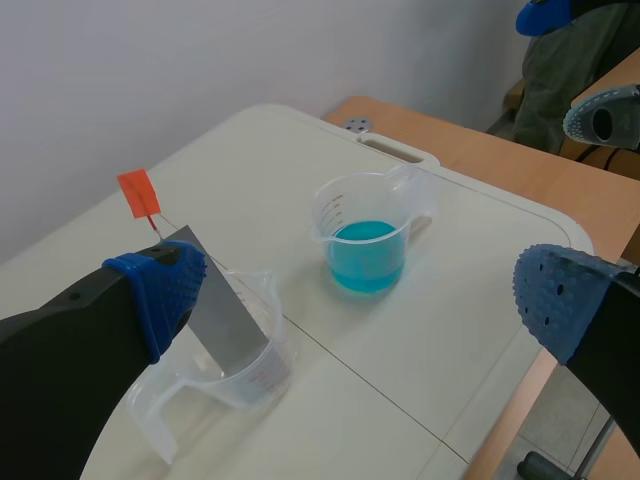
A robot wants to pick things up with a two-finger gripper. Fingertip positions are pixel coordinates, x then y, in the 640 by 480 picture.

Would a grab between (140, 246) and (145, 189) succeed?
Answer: Yes

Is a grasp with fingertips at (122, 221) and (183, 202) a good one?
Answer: Yes

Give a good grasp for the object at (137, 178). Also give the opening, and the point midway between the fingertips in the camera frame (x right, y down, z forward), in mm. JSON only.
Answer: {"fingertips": [[123, 220], [182, 203]], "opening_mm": 42, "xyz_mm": [-117, -25, 269]}

